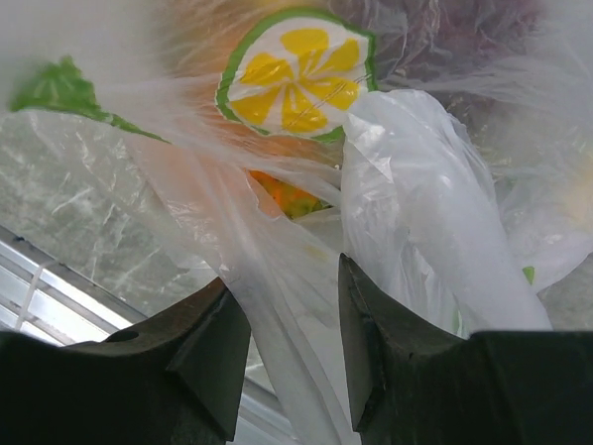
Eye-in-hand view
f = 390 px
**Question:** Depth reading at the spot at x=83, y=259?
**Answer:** Approx. 29.4 cm

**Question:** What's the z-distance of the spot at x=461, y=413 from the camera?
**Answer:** Approx. 3.7 cm

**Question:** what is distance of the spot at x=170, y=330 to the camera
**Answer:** Approx. 8.0 cm

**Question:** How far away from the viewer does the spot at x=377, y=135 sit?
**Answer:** Approx. 13.6 cm

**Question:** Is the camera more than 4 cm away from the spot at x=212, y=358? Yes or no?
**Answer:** Yes

